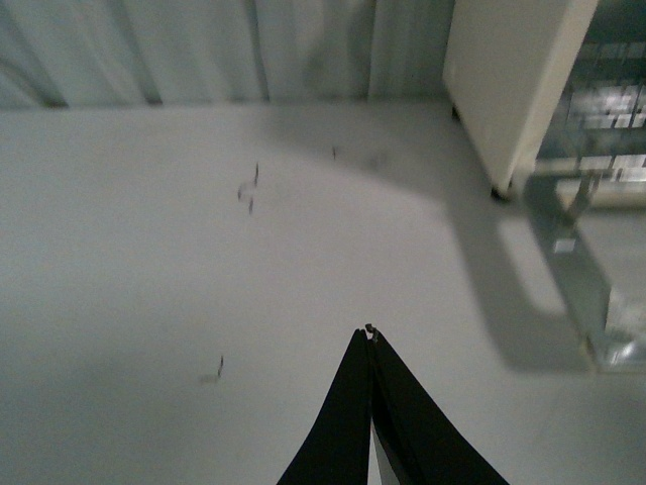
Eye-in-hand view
Q1. Does the camera see the point at (x=86, y=256) at a greater distance than the point at (x=285, y=340)?
A1. yes

Q2. What is the range offset of the point at (x=196, y=365) behind the point at (x=629, y=328)? Roughly is fine.
A2. 2 inches

Q3. Could you check if the point at (x=412, y=184) is closer to the camera than 7 inches?
A3. no

Q4. Is the point at (x=128, y=229) less than 33 inches away from where the picture was taken?
A4. yes

Q5. For the log: distance between the point at (x=629, y=328) and the point at (x=86, y=256)? Roughly is fine.
A5. 15 inches

Q6. Please report the distance between the lens and the point at (x=541, y=411). Roughly is fine.
A6. 9 inches

